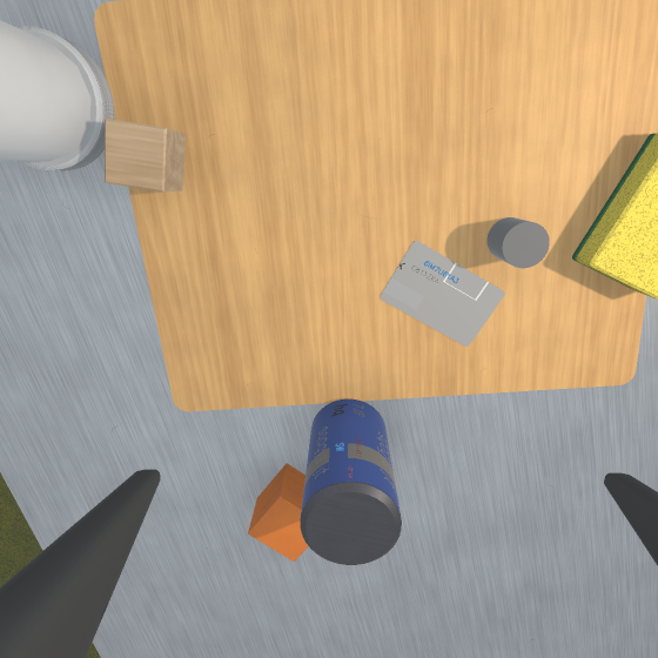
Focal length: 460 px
What depth would a depth sensor at the camera report for the block near 281,514, in inches?
15.1 inches
Please estimate how far the can near 349,485 lies from the cube near 143,156. Give it in inches.
9.9 inches
How do the can near 349,485 and the card near 442,294 compare, which is closer to the camera?
the can
I'm trying to figure out if the cylinder near 518,242 or the spot at 377,282 is closer to the camera. Which?
the cylinder near 518,242
What depth would a depth sensor at the camera report for the sponge near 628,227, in inches?
12.6 inches
What's the distance to the cube near 143,156 from the camera position, in inches?
12.0 inches
Quick one: depth of the spot at 145,44, in inches?
12.6 inches
